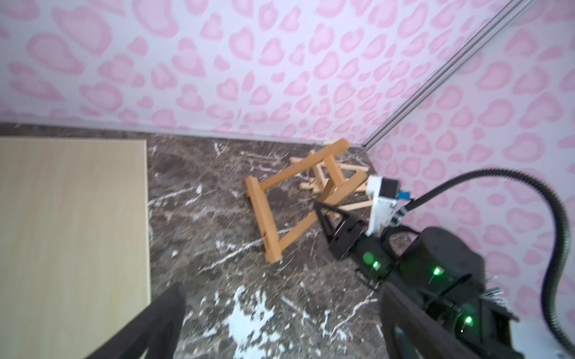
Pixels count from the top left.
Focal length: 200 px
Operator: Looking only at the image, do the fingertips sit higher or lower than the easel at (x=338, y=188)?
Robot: In the image, the fingertips appear lower than the easel at (x=338, y=188).
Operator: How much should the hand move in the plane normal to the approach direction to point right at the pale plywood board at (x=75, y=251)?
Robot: The sideways and vertical offset from the gripper's axis to the pale plywood board at (x=75, y=251) is 34.2 centimeters to the left and 16.3 centimeters down.
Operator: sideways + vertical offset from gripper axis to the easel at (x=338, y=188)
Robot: To center the easel at (x=338, y=188) on the tool axis, the gripper moves 10.8 centimeters to the right and 9.8 centimeters down.
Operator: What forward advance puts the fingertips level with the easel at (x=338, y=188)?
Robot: 26.7 centimeters or so.
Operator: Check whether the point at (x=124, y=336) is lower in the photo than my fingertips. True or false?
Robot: True.
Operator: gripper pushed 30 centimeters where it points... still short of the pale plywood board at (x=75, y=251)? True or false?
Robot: false
